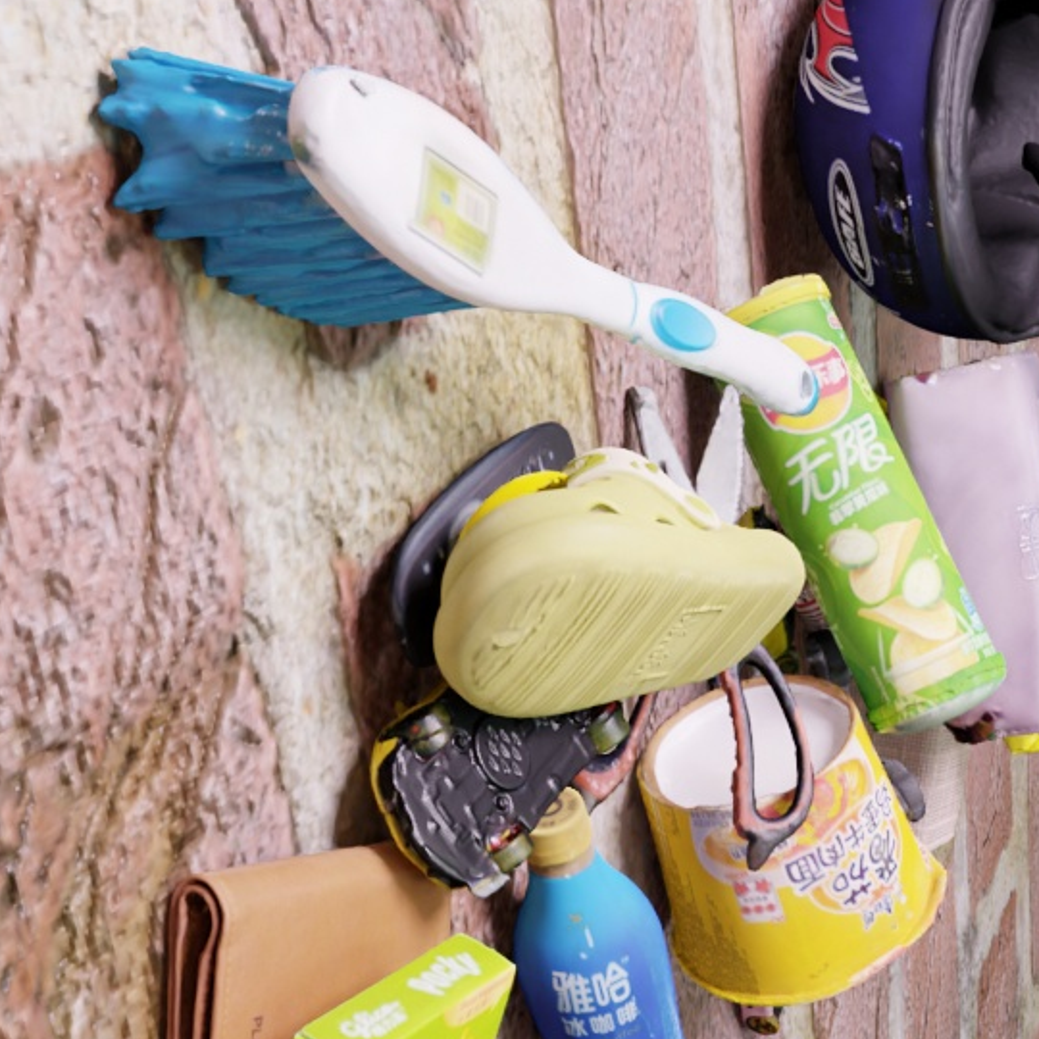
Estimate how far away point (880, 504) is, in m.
0.81
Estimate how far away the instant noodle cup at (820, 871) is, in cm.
85.9
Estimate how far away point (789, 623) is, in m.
0.91
